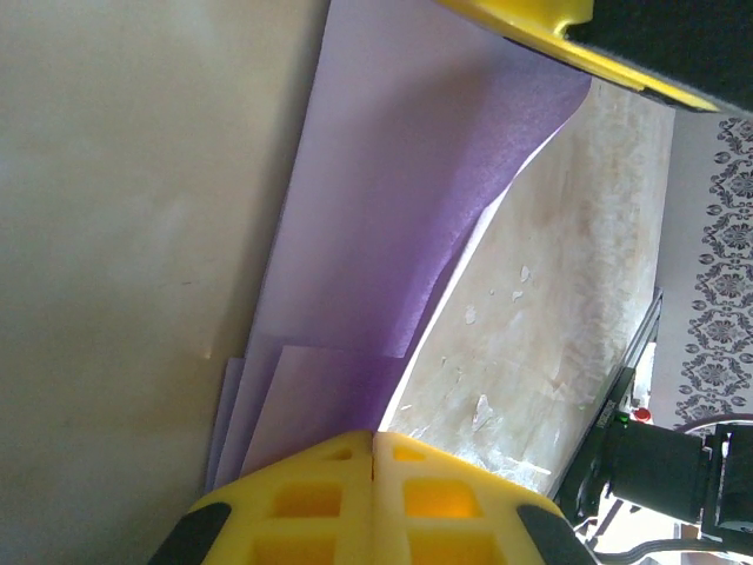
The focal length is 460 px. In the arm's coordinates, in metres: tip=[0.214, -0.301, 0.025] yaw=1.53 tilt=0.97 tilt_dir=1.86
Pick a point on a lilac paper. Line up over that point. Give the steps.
Lilac paper: pixel (430, 111)
Going straight down, the gripper lands at: (327, 437)
Offset right in the picture ≈ 0.030 m
Offset up in the picture ≈ 0.071 m
Picture right, in the arm's axes = (cos(yaw), sin(yaw)) = (cos(1.53), sin(1.53)) = (0.041, 0.999)
Picture up, in the arm's axes = (-sin(yaw), cos(yaw)) = (-0.999, 0.041)
Move = offset right * picture right + offset up * picture up = 0.030 * (0.041, 0.999) + 0.071 * (-0.999, 0.041) = (-0.070, 0.033) m
Goal = tip + move = (0.214, -0.301) + (-0.070, 0.033) = (0.144, -0.268) m
Length of the move = sqrt((-0.070)^2 + 0.033^2) = 0.077 m
Lined up to begin with (within 0.02 m)? 0.077 >= 0.02, so no
